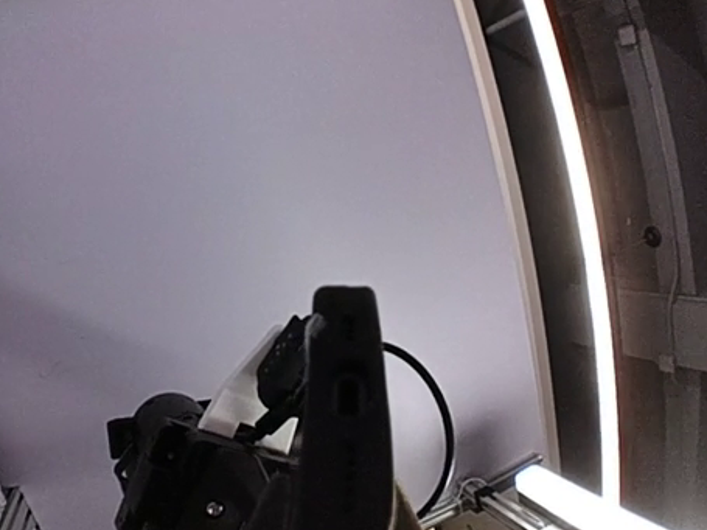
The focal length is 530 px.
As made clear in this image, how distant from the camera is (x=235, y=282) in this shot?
0.759 m

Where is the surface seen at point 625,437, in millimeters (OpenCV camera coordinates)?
(1315, 849, 2260)

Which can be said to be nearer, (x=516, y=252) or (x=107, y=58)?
(x=107, y=58)

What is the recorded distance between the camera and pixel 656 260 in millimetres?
2290

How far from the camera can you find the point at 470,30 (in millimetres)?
2506

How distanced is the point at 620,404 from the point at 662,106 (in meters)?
1.368

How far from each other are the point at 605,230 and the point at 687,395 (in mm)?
1005

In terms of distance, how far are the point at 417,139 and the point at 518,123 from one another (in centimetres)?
213.8

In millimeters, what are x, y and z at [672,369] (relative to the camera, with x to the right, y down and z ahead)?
(1555, 530, 2253)

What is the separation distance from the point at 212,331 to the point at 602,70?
2562 millimetres

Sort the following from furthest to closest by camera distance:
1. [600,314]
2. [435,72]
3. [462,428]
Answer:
[600,314] > [462,428] > [435,72]

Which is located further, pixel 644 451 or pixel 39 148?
pixel 644 451

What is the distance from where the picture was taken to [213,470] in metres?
0.216

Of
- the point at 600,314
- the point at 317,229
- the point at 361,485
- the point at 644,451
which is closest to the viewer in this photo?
the point at 361,485

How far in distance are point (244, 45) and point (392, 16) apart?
264 millimetres

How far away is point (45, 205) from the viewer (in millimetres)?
645

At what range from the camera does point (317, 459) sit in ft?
0.246

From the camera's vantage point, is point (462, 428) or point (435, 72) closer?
point (435, 72)

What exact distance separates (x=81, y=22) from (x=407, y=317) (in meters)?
0.689

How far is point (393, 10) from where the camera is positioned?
2.719 ft

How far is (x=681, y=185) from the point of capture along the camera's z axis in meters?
2.049

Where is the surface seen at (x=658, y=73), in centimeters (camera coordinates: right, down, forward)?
(136.1, -81.8, 198.0)

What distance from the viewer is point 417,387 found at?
88.4 cm
